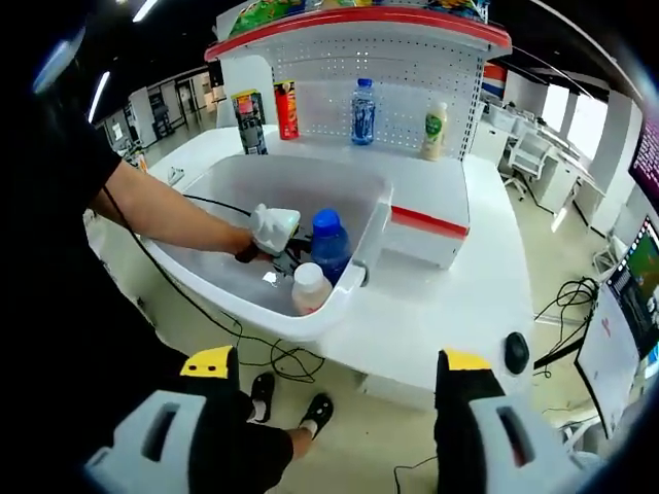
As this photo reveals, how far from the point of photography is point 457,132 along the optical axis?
0.517 meters

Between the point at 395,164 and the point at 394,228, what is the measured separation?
19.2 centimetres

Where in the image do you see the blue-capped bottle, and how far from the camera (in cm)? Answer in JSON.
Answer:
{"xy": [327, 242], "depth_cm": 32.2}

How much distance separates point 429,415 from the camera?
799 millimetres

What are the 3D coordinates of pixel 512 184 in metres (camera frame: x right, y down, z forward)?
(2.416, -0.880, 2.223)

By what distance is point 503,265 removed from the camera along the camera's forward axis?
0.491m

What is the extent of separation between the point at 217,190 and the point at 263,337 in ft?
3.114

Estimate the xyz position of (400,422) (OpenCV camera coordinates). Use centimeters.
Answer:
(30.5, 87.6, 79.3)

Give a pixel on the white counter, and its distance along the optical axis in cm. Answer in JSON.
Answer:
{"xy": [432, 309], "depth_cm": 42.8}

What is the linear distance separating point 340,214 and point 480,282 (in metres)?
0.389

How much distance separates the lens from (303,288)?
28.0cm

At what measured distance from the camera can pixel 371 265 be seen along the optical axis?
23.5 centimetres

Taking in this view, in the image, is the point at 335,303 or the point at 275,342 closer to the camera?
the point at 335,303

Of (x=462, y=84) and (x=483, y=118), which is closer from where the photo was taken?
(x=462, y=84)

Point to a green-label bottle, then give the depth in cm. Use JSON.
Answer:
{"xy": [436, 124], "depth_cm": 45.5}

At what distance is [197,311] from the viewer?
1200 mm

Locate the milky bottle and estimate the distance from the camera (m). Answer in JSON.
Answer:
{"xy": [309, 288], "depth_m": 0.280}

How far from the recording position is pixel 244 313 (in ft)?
0.631

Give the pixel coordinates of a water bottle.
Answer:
[360, 110]

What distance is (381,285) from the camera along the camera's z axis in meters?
0.477

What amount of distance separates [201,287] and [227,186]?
13.57 inches
